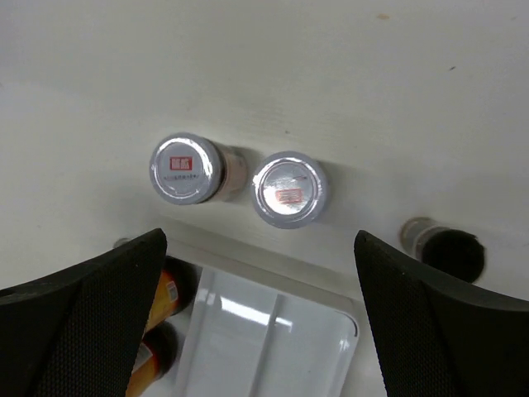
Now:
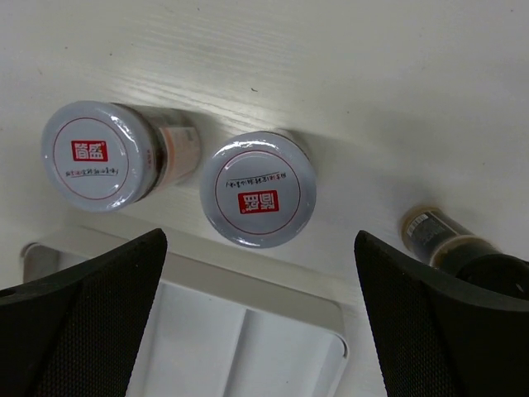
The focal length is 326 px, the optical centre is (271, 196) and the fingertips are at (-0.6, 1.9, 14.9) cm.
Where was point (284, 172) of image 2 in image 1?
[306, 176]
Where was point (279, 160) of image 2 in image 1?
[303, 168]
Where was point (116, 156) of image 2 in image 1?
[197, 167]
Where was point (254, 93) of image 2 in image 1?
[287, 134]
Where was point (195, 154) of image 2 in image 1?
[243, 176]
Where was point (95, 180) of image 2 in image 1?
[182, 182]
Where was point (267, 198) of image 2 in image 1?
[294, 193]
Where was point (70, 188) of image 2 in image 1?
[165, 188]
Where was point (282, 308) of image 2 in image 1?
[306, 294]
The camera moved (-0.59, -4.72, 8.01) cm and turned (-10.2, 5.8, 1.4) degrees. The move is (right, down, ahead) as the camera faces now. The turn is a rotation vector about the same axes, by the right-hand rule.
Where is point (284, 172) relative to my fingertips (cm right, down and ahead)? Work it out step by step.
Same point in image 1: (306, 176)
Lens distortion: small
Without the rotation = (306, 176) rotated by (10.2, -5.8, -1.4) degrees = (272, 116)
Parallax in y = 116 - 172 = -56 px
Pixels from centre = 116 - 196 = -80 px
Depth = (focal length × move down - pixels from centre × move ahead) / parallax = (326 × (-4.72) - (-80) × 8.01) / (-56) = (-1538.72 - (-640.8)) / (-56) = -897.92 / (-56) = 16.0 cm
Right of the camera = (x - centre x) × depth / focal length = (284 - 271) × 16.0 / 326 = 0.6 cm
Down from the camera = (y - centre y) × depth / focal length = (172 - 196) × 16.0 / 326 = -1.2 cm
Offset = (right, down, depth) - fingertips = (0.6, -1.2, 16.0) - (-0.6, 1.9, 14.9) = (1.2, -3.1, 1.1) cm
Is that point where the fingertips would close? no
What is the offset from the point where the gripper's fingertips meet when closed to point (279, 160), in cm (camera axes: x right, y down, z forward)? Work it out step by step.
Same point in image 1: (303, 168)
Lens distortion: small
Without the rotation = (303, 168) rotated by (10.2, -5.8, -1.4) degrees = (269, 108)
Parallax in y = 108 - 160 = -52 px
Pixels from centre = 108 - 196 = -88 px
Depth = (focal length × move down - pixels from centre × move ahead) / parallax = (326 × (-4.72) - (-88) × 8.01) / (-52) = (-1538.72 - (-704.88)) / (-52) = -833.84 / (-52) = 16.0 cm
Right of the camera = (x - centre x) × depth / focal length = (279 - 271) × 16.0 / 326 = 0.4 cm
Down from the camera = (y - centre y) × depth / focal length = (160 - 196) × 16.0 / 326 = -1.8 cm
Offset = (right, down, depth) - fingertips = (0.4, -1.8, 16.0) - (-0.6, 1.9, 14.9) = (1.0, -3.7, 1.1) cm
Is that point where the fingertips would close? no
